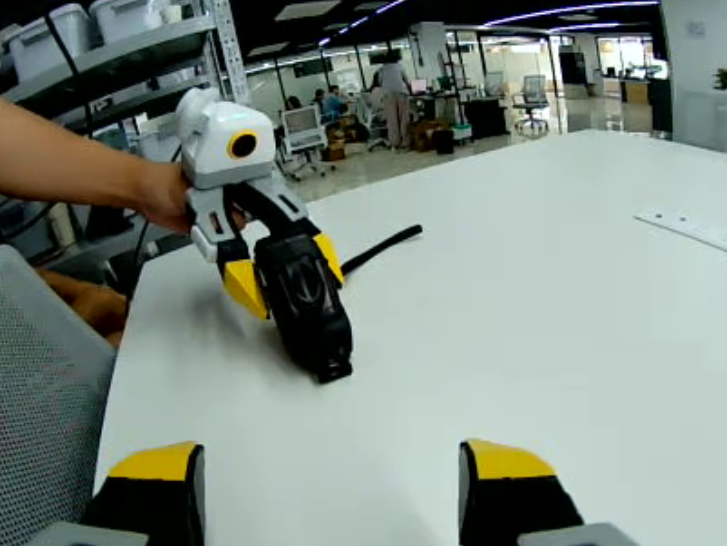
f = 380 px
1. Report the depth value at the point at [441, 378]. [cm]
I'd estimate 23.0 cm.
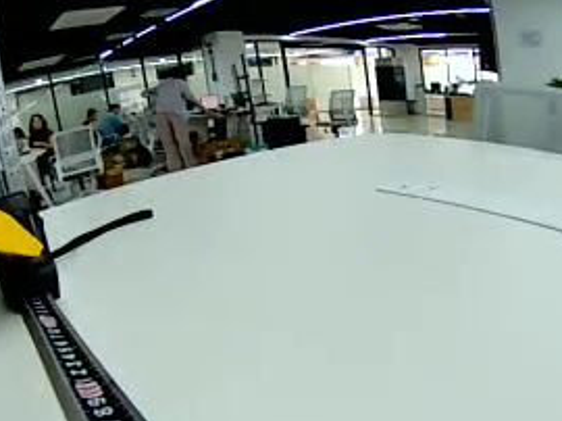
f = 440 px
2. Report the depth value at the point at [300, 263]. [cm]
I'd estimate 31.7 cm.
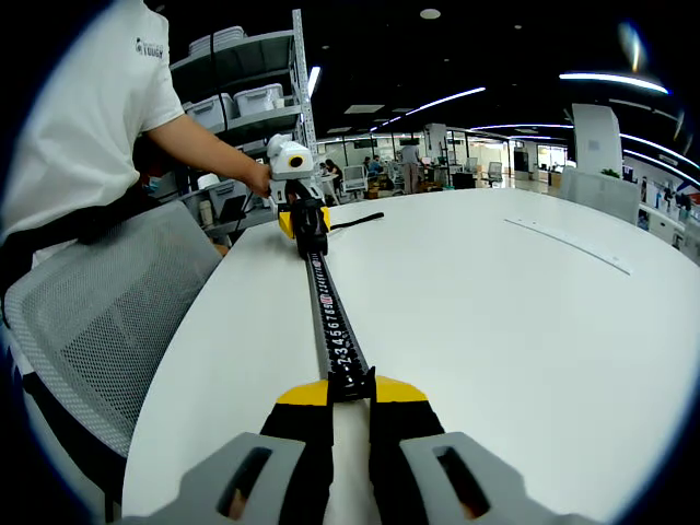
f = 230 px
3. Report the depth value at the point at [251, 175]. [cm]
I'd estimate 40.8 cm.
